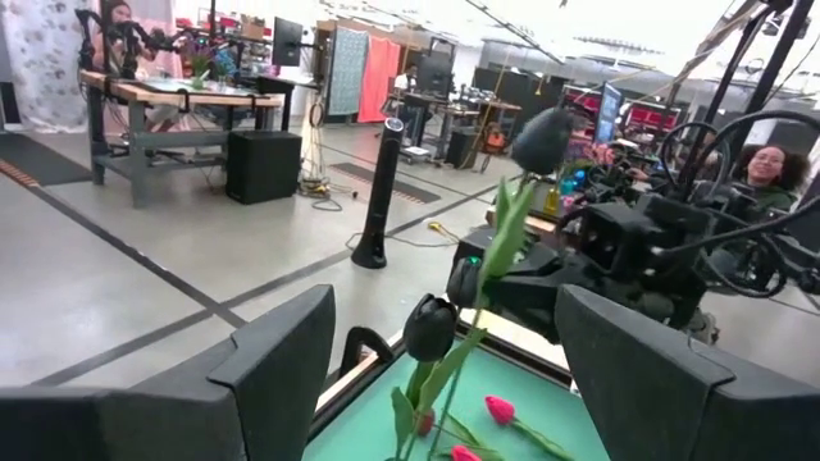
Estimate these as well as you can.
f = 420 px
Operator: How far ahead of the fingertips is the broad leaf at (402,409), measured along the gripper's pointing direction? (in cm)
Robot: about 16.2 cm
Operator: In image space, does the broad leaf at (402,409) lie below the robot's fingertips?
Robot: yes
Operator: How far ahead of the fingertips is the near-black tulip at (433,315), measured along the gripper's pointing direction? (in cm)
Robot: about 14.3 cm
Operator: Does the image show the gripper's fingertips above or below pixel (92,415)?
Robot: above
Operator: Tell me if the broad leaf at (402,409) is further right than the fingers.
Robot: no
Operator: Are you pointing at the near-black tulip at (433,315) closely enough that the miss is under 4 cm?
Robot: no
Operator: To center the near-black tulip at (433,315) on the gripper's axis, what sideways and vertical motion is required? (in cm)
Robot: right 0.3 cm; down 8.9 cm
